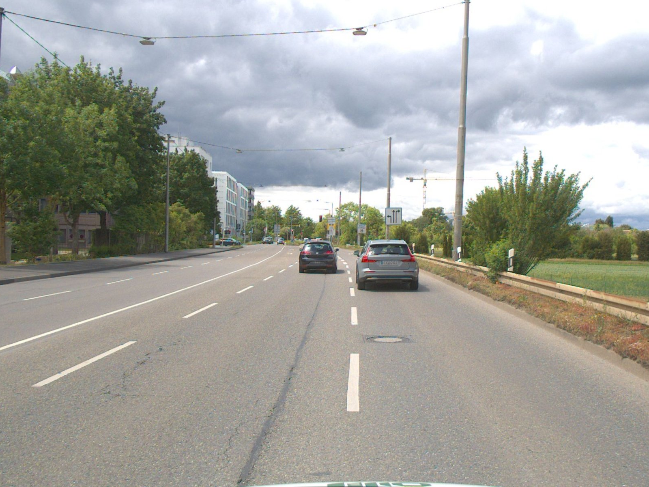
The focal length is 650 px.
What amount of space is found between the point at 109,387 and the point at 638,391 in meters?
5.41

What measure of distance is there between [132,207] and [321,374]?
4900 centimetres

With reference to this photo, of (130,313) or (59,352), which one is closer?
(59,352)

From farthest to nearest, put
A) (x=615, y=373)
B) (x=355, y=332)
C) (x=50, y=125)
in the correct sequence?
(x=50, y=125)
(x=355, y=332)
(x=615, y=373)

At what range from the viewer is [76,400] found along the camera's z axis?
623 cm

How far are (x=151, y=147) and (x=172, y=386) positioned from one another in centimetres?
5580

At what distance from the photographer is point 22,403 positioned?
609cm

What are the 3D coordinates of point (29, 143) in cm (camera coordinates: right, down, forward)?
(-1340, -434, 3023)

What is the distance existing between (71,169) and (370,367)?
96.8 feet

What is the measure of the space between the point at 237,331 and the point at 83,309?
526cm

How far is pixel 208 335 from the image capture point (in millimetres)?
10419

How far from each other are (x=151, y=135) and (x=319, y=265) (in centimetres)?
3240

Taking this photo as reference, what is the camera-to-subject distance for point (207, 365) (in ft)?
26.4

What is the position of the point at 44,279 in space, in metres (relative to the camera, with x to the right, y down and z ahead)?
(-10.33, 1.28, 24.52)

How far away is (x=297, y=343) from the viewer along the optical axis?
9.70 m

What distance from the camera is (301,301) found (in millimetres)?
16089

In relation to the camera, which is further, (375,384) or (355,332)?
(355,332)

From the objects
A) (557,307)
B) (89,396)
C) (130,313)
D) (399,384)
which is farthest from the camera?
(130,313)

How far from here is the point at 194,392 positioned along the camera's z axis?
6609 mm

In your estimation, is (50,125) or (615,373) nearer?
(615,373)

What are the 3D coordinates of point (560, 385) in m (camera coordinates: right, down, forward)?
(2.47, 1.42, 6.78)

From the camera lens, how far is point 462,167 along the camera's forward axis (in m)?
25.6

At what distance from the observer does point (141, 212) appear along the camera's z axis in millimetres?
51424
